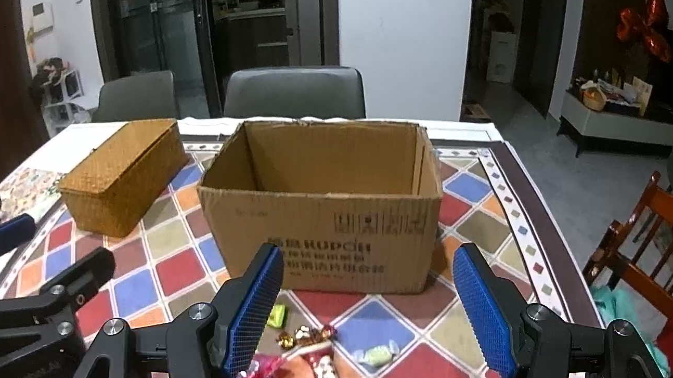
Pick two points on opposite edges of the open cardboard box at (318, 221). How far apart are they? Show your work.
Physical size ≈ 20.4 cm
Opposite edges: (317, 291), (321, 120)
Apparent size = √((321 − 317)² + (291 − 120)²) = 171 px
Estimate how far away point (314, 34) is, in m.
1.485
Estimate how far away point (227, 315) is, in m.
0.073
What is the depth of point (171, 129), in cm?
53.0
